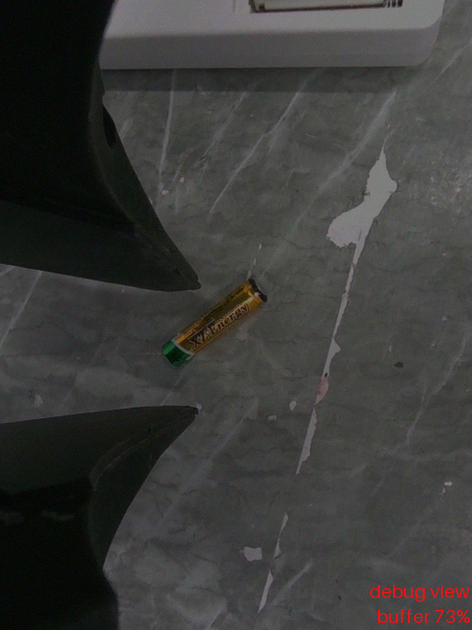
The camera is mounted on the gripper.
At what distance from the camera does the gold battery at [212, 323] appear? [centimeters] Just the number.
15.3
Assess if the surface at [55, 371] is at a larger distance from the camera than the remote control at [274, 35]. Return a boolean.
true
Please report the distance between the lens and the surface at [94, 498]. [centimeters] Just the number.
6.5
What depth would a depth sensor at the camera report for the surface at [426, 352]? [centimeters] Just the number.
14.3
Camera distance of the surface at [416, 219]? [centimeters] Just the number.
14.5
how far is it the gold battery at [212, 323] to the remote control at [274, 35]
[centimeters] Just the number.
9.1
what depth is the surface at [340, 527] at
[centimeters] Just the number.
14.7
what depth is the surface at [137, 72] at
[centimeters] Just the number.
17.5
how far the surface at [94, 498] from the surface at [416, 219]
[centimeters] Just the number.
13.0
